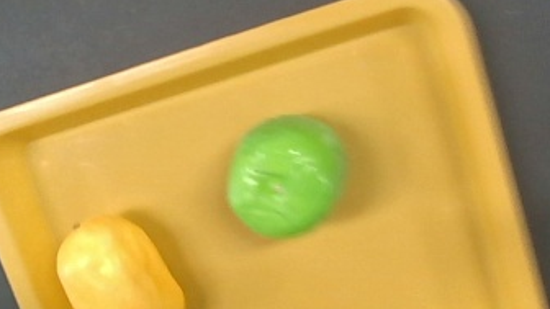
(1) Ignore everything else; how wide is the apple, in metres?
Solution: Around 0.065 m.
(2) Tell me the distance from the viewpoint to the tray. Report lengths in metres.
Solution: Around 0.421 m.
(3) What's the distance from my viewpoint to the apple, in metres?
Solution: Around 0.346 m.
